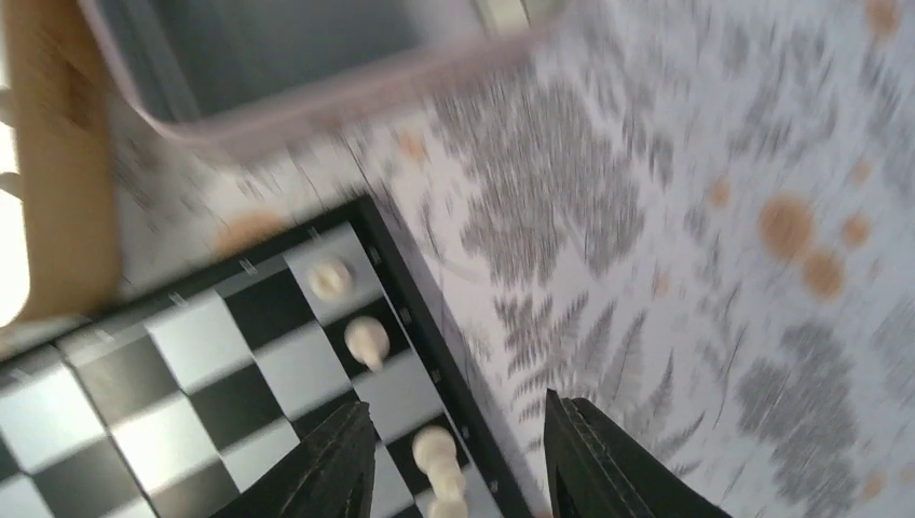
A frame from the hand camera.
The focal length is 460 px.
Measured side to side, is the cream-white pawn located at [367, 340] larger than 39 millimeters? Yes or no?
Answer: no
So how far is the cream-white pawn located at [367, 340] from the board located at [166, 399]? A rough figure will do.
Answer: 88 millimeters
